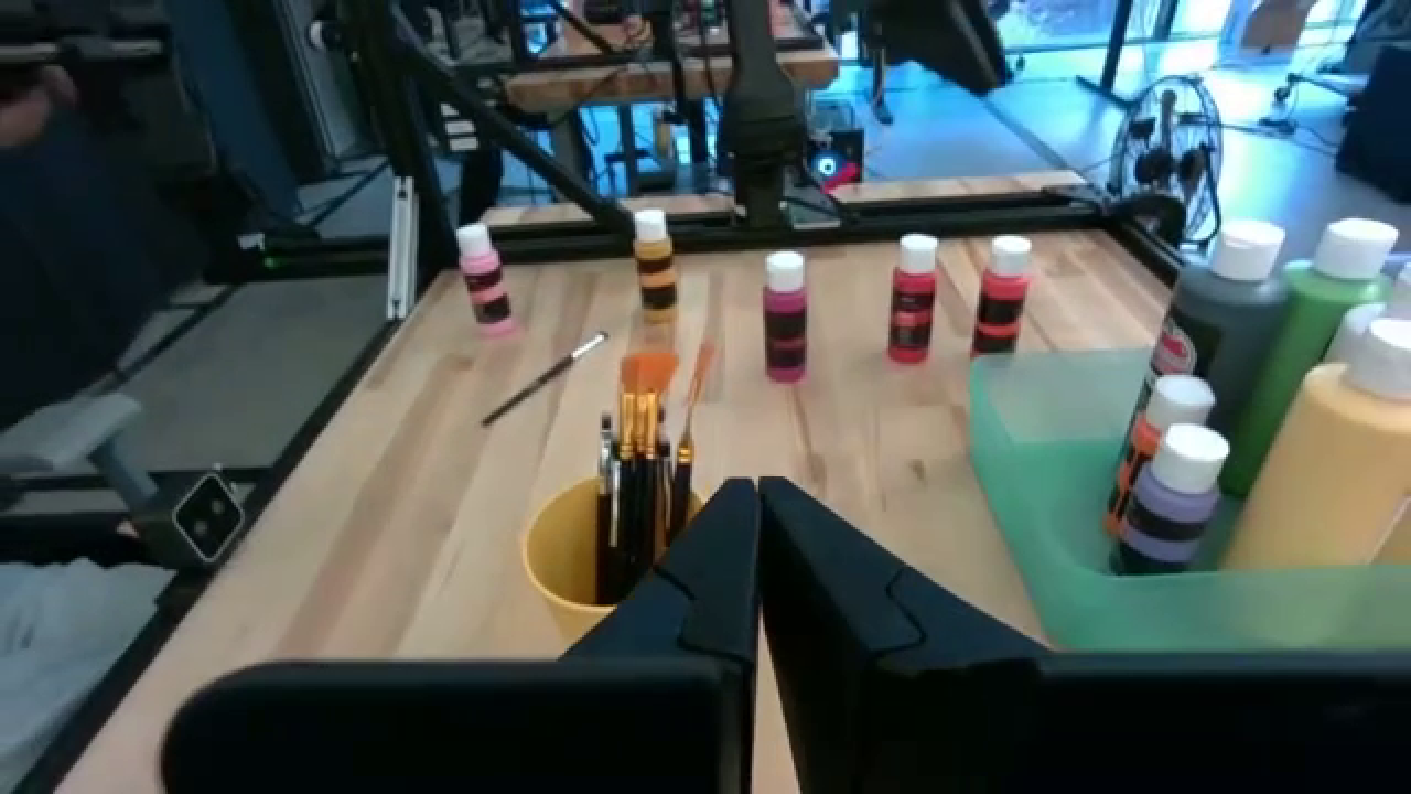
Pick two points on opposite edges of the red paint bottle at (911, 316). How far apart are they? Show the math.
Real size ≈ 10.2 cm
Edge pixels: (908, 363), (918, 235)
Apparent size = √((918 - 908)² + (363 - 235)²) = 128 px
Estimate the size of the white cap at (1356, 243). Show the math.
Real size ≈ 3.3 cm
Edge pixels: (1345, 279), (1365, 218)
Apparent size = √((1365 - 1345)² + (279 - 218)²) = 64 px
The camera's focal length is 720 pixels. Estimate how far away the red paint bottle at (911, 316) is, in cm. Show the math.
Depth = focal length · real size / apparent size = 720 · 10.2 / 128 = 57.4 cm
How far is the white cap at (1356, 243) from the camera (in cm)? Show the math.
Depth = focal length · real size / apparent size = 720 · 3.3 / 64 = 37.1 cm
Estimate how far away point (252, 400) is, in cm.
215.2
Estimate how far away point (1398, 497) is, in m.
0.29
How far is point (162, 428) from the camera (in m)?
2.07
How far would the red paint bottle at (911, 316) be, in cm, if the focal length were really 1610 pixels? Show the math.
Depth = focal length · real size / apparent size = 1610 · 10.2 / 128 = 128.3 cm
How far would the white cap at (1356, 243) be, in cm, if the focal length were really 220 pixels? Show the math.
Depth = focal length · real size / apparent size = 220 · 3.3 / 64 = 11.3 cm
